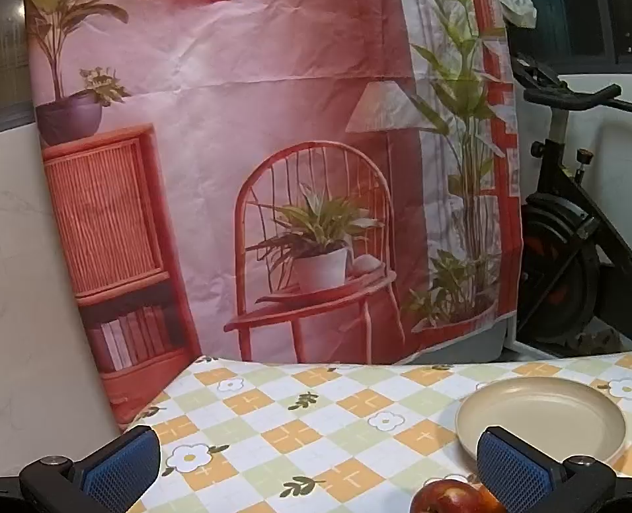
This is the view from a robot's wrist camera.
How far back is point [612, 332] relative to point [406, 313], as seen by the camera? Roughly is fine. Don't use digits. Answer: Nineteen centimetres
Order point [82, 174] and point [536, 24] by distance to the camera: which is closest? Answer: Point [82, 174]
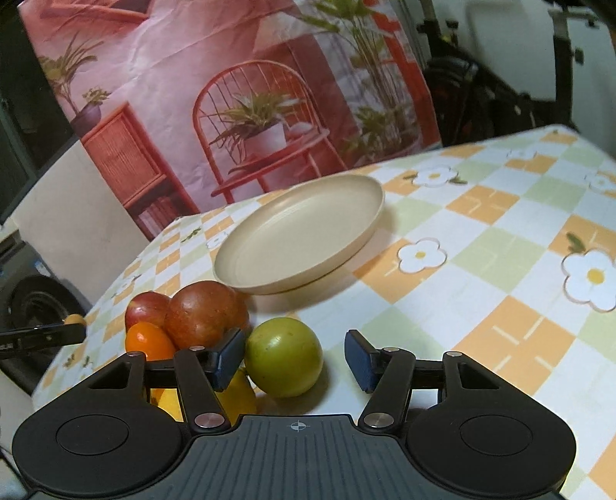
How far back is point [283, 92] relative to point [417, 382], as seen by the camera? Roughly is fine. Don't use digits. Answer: Seventy-four centimetres
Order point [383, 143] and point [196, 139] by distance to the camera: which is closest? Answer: Point [196, 139]
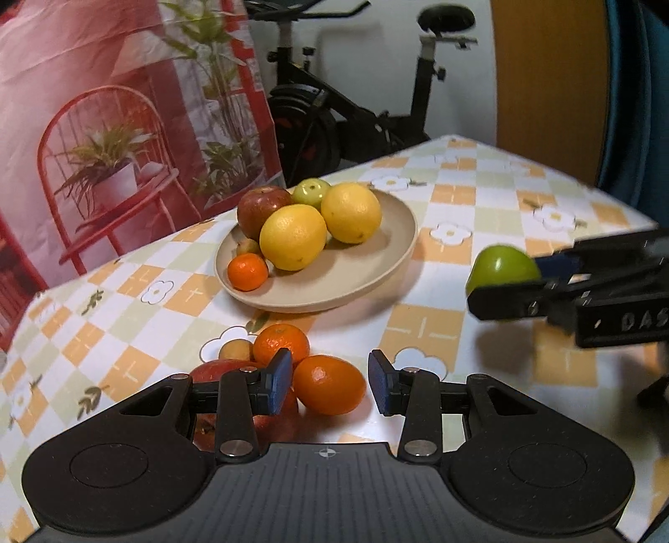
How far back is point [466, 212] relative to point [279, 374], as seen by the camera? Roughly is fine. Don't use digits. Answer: Twenty-two centimetres
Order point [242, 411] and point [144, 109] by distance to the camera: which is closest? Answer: Point [242, 411]
